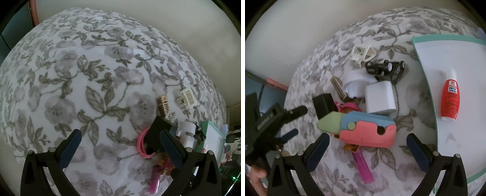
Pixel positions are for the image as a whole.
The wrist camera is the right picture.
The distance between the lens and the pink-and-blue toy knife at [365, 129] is 108 millimetres.
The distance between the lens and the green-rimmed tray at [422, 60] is 122 millimetres.
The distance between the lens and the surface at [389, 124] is 114 millimetres.
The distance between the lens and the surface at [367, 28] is 225 millimetres.
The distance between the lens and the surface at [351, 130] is 106 millimetres.
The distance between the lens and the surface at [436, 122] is 77 millimetres.
